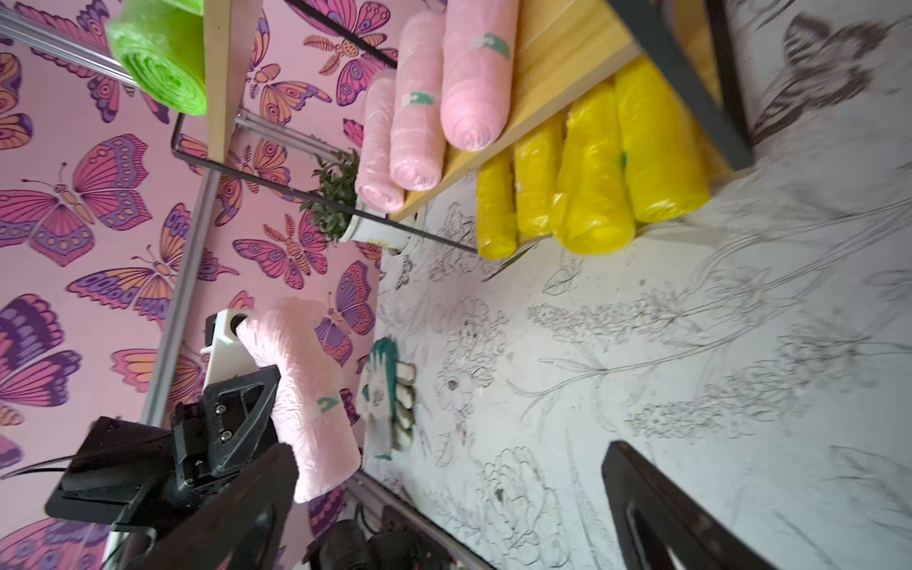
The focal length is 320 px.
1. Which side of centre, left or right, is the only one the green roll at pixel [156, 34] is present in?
Left
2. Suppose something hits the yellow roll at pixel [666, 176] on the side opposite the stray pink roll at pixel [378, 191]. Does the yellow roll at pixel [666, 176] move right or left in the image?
Left
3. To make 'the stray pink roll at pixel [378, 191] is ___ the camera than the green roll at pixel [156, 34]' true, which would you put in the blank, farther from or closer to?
Farther from
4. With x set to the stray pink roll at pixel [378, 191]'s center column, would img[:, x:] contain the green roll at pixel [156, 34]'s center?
No
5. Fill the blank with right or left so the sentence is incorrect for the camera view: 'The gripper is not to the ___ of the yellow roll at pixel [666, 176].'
Left
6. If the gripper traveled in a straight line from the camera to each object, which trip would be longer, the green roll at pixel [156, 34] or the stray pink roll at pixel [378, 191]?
The stray pink roll
